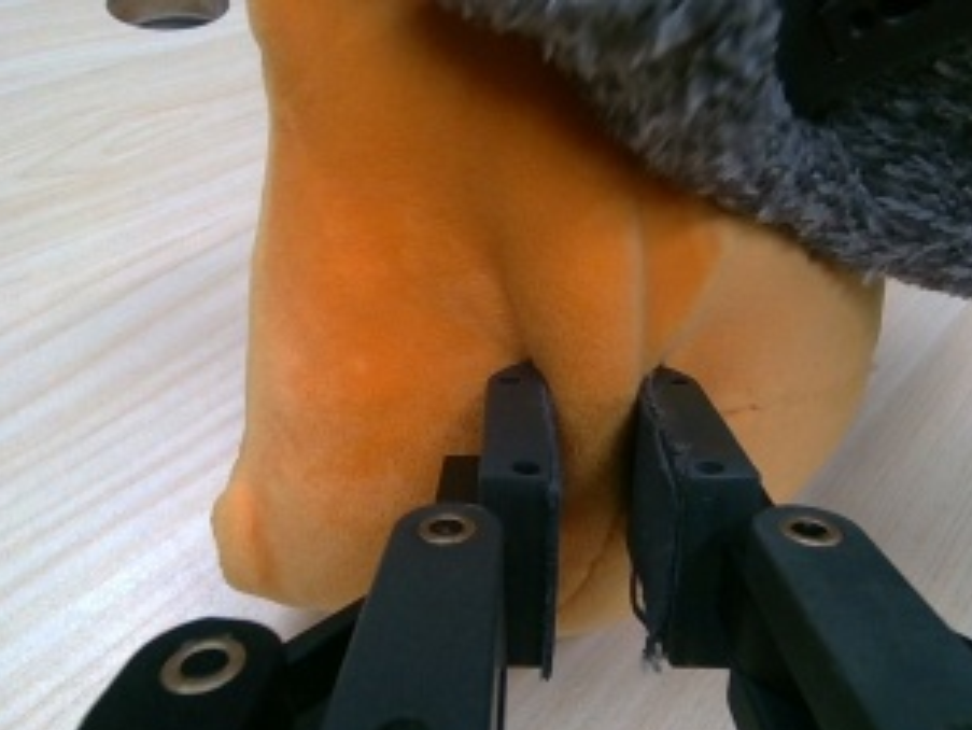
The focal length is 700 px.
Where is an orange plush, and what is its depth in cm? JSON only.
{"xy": [476, 243], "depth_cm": 9.2}
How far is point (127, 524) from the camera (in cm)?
15.9
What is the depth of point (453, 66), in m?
0.084
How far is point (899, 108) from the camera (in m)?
0.098
